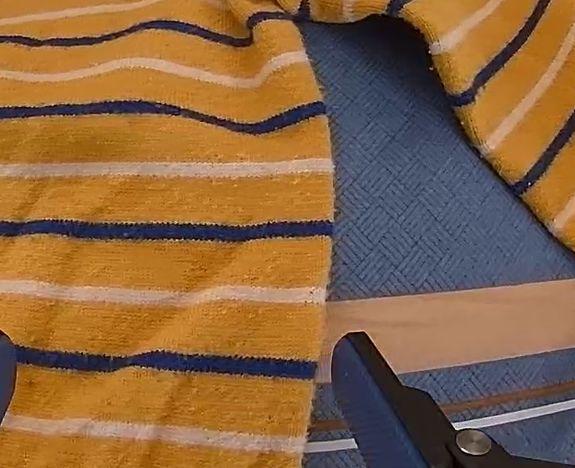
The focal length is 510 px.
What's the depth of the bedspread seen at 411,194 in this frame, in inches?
6.7 in.
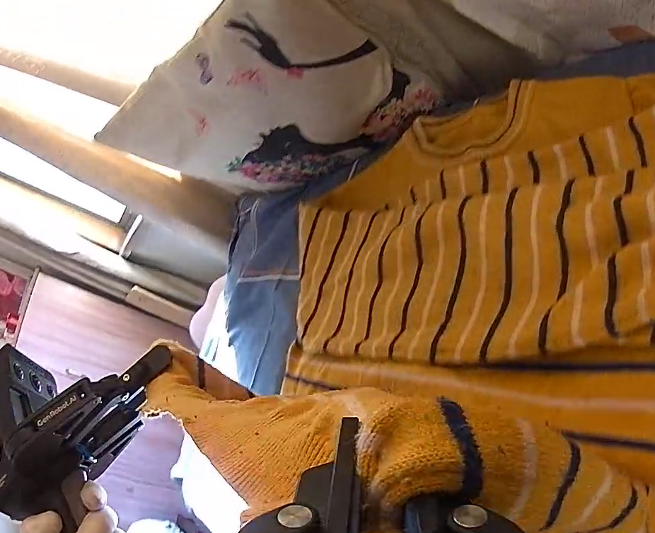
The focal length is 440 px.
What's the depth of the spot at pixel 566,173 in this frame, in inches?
10.0 in.
